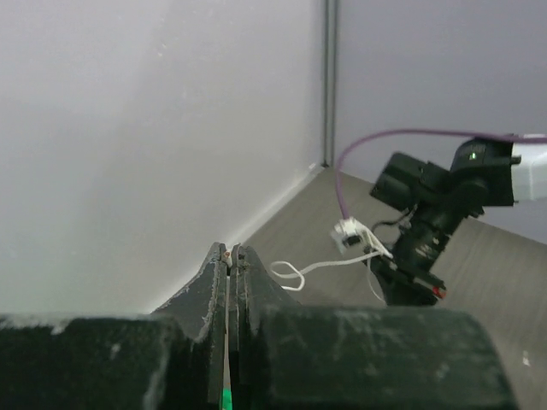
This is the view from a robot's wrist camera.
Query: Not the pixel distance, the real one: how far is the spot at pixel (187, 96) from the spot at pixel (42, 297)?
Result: ~40.3 centimeters
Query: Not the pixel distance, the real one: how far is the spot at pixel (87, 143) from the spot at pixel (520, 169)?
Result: ~54.4 centimeters
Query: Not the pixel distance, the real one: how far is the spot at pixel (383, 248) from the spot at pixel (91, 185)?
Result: ~43.5 centimeters
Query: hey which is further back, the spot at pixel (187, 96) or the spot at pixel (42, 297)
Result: the spot at pixel (187, 96)
